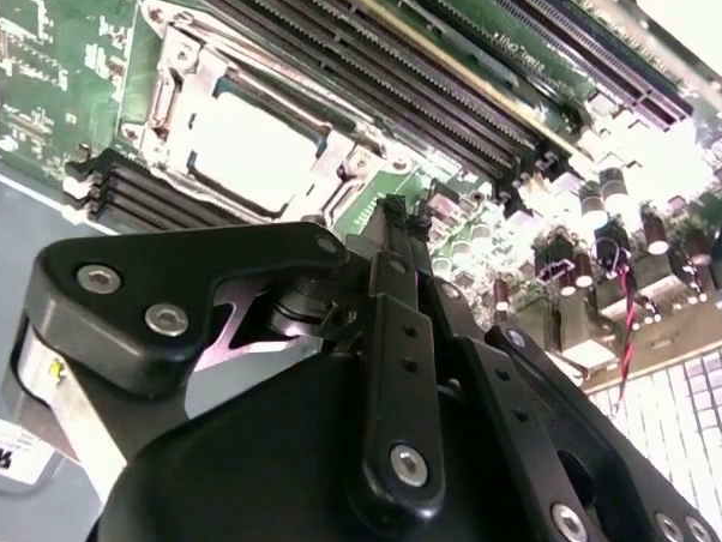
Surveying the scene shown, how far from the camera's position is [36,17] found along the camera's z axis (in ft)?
0.52

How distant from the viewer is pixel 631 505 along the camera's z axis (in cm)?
8.0

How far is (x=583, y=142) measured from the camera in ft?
0.43

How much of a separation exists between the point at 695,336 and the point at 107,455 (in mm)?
184

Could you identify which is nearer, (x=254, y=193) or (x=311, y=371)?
(x=311, y=371)

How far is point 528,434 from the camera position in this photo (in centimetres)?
7.8

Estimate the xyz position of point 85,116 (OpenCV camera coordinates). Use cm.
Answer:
(-11.2, -6.3, 18.9)

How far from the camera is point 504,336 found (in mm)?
118

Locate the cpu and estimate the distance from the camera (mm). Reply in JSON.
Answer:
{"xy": [256, 146], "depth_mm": 173}

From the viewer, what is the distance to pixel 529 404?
0.09 meters

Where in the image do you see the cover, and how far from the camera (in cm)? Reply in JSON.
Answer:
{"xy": [172, 104], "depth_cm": 16.9}

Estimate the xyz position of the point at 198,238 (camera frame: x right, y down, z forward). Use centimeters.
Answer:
(-3.2, -0.6, 9.3)

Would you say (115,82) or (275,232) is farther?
(115,82)

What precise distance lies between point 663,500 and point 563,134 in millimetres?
85

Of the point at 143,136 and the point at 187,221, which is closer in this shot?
the point at 143,136

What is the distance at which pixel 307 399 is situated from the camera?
0.244 feet

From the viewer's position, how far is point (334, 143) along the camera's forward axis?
16.7 cm

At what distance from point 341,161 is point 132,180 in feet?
0.33
